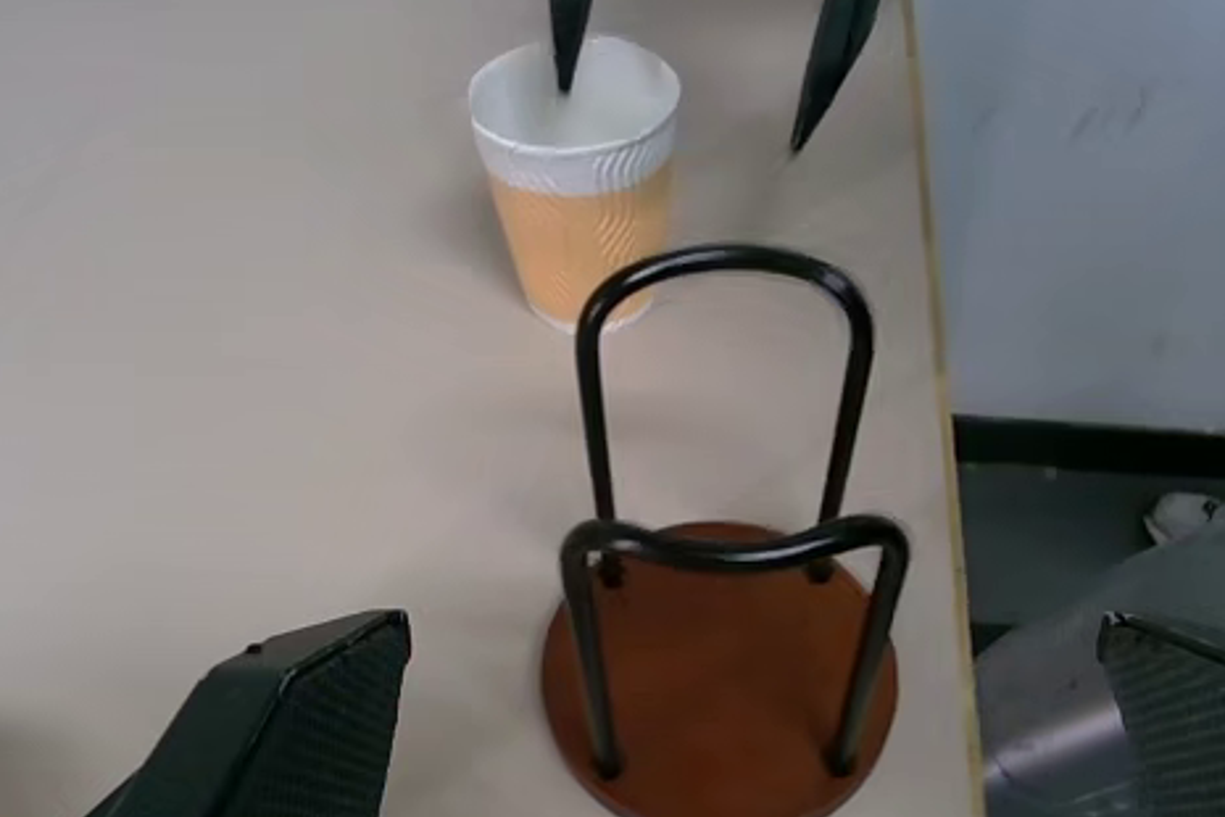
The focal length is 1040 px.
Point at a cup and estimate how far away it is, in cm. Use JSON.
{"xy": [578, 159], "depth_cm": 33.8}
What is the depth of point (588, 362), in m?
0.25
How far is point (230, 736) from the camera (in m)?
0.07
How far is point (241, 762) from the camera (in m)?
0.07
